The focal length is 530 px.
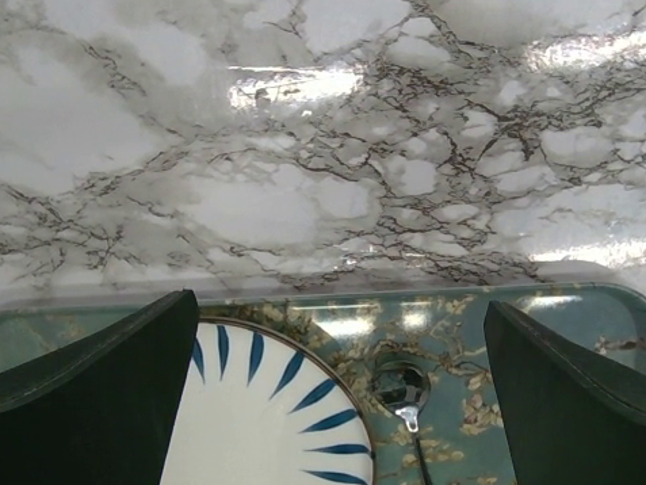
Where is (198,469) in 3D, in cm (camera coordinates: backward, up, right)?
(-36.6, -15.5, -8.5)

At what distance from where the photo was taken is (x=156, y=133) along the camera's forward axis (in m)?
0.317

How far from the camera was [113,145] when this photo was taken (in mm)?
323

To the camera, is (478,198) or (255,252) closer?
(478,198)

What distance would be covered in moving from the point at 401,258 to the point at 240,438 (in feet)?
0.532

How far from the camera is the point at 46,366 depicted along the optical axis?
0.318 ft

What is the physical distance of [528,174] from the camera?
11.69 inches

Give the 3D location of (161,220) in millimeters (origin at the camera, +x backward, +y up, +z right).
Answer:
(-332, 14, -98)

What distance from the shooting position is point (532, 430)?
0.104 m

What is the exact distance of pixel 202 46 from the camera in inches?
11.81

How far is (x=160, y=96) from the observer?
1.020ft

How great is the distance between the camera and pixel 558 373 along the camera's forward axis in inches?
3.56

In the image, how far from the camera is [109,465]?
10.3cm

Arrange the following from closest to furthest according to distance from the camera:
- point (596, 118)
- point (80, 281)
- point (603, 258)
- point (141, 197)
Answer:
point (596, 118)
point (603, 258)
point (141, 197)
point (80, 281)

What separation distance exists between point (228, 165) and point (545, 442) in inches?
10.04

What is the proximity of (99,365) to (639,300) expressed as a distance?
297mm

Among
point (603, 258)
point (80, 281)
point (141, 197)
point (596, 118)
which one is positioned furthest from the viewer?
point (80, 281)

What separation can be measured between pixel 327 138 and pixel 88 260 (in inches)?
6.77

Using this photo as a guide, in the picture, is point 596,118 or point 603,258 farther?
point 603,258

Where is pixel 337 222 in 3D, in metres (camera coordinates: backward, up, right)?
(-0.319, 0.012, 0.009)

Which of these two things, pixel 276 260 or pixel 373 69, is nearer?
pixel 373 69

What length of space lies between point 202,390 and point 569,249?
0.246m

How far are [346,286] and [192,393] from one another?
0.123m
